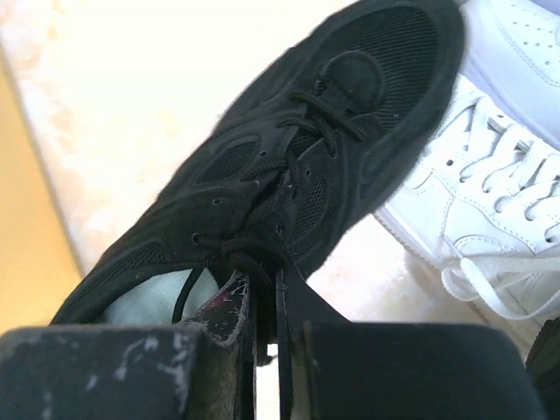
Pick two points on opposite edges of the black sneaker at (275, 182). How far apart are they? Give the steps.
Actual span ≈ 7.5 cm
Edge pixels: (215, 129), (339, 238)
Span in the image = √((339 − 215)² + (238 − 129)²) = 165 px
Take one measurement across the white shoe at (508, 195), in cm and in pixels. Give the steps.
Actual span ≈ 9.9 cm
Edge pixels: (442, 280), (549, 145)
Span in the image = √((549 − 442)² + (280 − 145)²) = 172 px
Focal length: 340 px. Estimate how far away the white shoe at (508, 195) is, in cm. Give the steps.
Depth = focal length × actual span / span in the image = 340 × 9.9 / 172 = 19.6 cm
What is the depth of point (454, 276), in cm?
21.9
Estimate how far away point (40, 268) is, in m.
0.297
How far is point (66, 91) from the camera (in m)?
0.307
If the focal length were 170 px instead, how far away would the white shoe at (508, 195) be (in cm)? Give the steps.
Depth = focal length × actual span / span in the image = 170 × 9.9 / 172 = 9.8 cm
